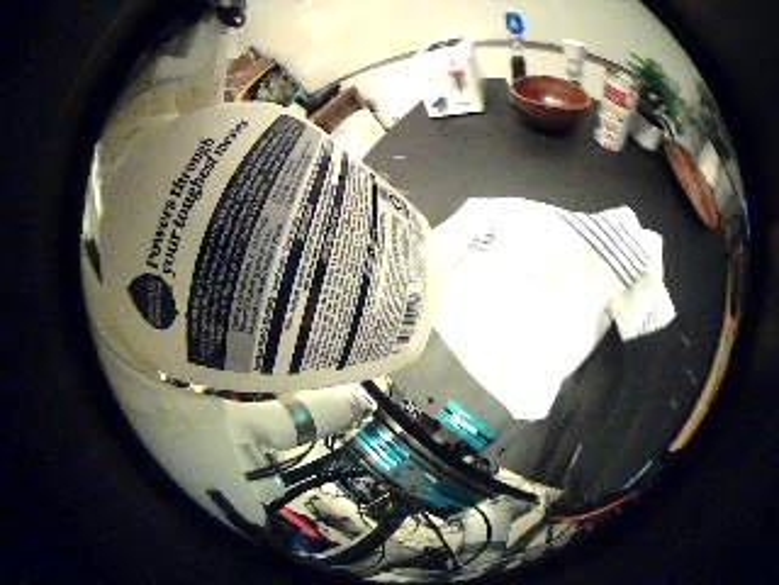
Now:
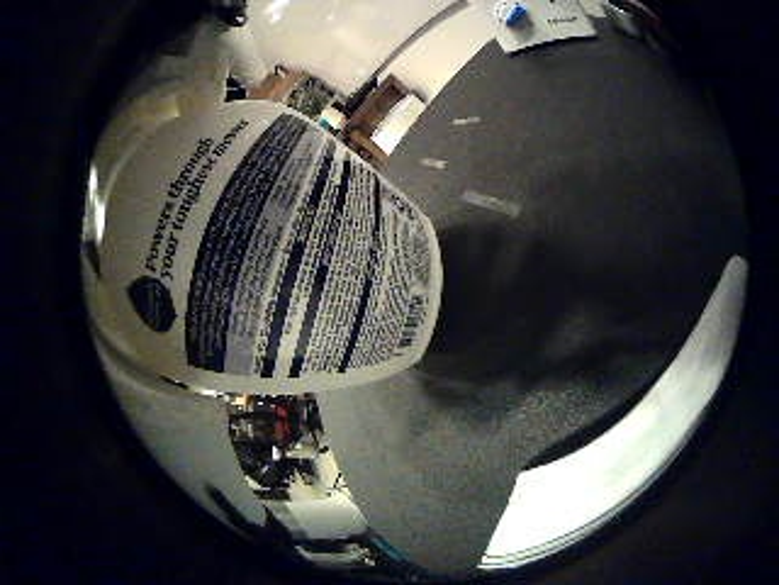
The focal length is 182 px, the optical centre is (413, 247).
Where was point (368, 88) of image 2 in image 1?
[331, 93]
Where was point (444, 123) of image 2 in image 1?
[390, 155]
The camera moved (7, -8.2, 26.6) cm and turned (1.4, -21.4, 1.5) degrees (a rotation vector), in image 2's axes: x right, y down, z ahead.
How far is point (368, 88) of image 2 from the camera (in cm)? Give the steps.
Match in image 1: (331, 93)
Lens distortion: too large to triangulate
Estimated depth ~ 85.7 cm
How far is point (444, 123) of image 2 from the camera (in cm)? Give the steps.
Match in image 1: (390, 155)
Lens distortion: too large to triangulate
Estimated depth ~ 21.2 cm
